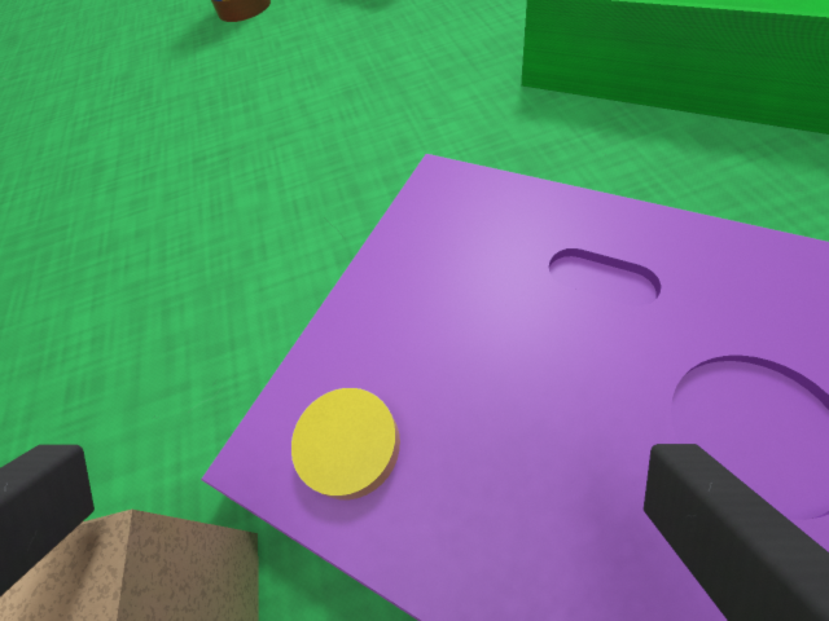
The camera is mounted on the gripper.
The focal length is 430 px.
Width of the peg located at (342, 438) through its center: 3.2 cm
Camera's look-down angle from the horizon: 57°
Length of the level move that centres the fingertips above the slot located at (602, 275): 10.3 cm
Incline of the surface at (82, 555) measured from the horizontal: 0°
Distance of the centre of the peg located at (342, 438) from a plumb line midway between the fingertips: 2.6 cm
